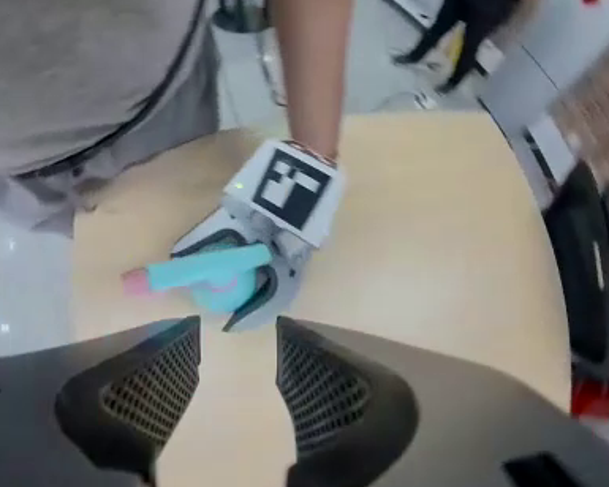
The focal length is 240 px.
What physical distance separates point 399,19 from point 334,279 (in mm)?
2724

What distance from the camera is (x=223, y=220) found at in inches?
9.47

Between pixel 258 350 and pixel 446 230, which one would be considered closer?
pixel 258 350

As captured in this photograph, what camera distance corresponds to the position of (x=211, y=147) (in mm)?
371

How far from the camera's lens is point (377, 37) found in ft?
5.227

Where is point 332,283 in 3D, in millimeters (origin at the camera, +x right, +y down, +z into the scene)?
(44, 61, 376)

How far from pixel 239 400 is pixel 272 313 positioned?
167 mm

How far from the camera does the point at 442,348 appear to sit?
39.2 cm

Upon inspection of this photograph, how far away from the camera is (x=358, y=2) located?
170.9 centimetres

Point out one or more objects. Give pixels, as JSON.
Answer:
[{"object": "bottle", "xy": [203, 266]}]

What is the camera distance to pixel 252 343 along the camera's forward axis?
0.332m

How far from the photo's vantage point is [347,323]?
1.213ft

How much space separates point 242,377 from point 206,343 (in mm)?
70

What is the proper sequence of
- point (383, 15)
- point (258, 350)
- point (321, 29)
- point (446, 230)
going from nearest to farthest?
point (321, 29)
point (258, 350)
point (446, 230)
point (383, 15)

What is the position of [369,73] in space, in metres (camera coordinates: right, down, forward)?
(0.517, -1.150, 1.454)

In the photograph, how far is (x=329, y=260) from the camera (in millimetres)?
383

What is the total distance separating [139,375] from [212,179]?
344 mm

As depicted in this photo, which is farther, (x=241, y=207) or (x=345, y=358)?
(x=241, y=207)
